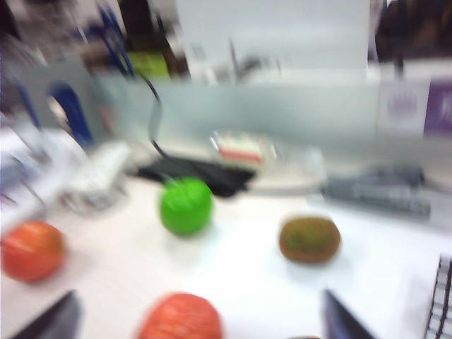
so is the fuzzy brown kiwi left of the tool tip or what
Return a boolean.
False
How much space is there between your fingertips and the green apple? Give it in centimetres.
Around 32.7 cm, I'd say.
Tell me the distance between the camera and the fuzzy brown kiwi. Give it in centimetres.
I'd say 35.0 cm.
